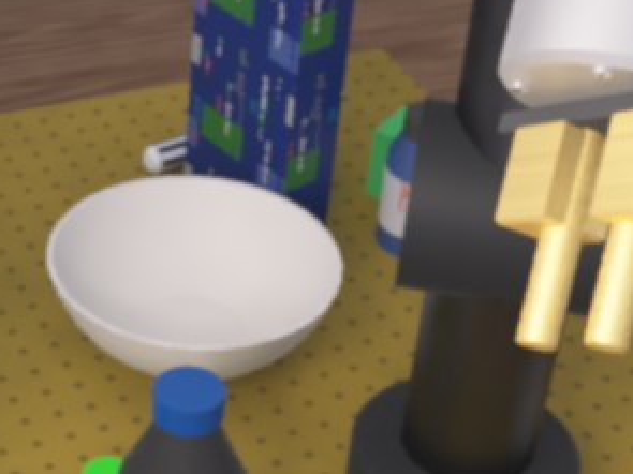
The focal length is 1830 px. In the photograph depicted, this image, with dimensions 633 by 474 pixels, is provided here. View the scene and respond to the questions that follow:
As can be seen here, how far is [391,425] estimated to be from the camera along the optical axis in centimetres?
94.3

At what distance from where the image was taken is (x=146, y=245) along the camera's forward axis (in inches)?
42.25

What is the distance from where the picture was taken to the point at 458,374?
2.870 ft

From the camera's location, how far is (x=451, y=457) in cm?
90.3

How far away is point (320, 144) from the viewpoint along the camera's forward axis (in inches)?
43.20

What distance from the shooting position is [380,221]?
1.127 m
